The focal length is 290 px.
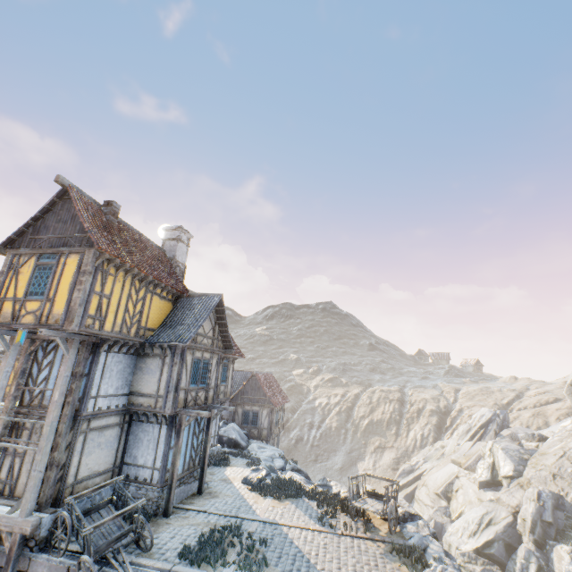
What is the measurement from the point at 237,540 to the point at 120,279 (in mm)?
11037

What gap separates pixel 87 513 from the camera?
389 inches

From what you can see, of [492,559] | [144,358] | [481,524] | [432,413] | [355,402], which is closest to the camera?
[144,358]

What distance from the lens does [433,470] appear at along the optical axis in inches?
1425

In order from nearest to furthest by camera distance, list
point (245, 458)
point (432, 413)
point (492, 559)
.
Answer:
point (245, 458) < point (492, 559) < point (432, 413)

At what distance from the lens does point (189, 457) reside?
1415cm

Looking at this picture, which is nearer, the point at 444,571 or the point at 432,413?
the point at 444,571

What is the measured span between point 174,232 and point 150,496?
14119 mm

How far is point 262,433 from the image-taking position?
87.6 ft

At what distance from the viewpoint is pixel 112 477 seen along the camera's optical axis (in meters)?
12.3

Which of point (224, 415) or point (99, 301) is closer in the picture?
point (99, 301)

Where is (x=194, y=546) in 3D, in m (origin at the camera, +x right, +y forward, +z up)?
(-3.11, 9.72, -8.85)

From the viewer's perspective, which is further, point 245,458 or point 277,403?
point 277,403

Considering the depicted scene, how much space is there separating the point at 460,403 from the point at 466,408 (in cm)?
361

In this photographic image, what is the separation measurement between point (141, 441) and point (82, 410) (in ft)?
11.2

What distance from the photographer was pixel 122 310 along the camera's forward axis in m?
12.1

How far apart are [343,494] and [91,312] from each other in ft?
48.7

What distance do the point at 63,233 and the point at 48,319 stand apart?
3535 millimetres

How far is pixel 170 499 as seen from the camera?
39.3 feet

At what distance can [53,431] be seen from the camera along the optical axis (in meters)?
9.99

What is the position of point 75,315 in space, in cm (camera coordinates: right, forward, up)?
(-736, 1000, -105)

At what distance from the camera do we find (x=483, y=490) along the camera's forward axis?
28531 millimetres

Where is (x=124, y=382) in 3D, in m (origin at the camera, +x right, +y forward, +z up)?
(-7.36, 13.05, -4.39)
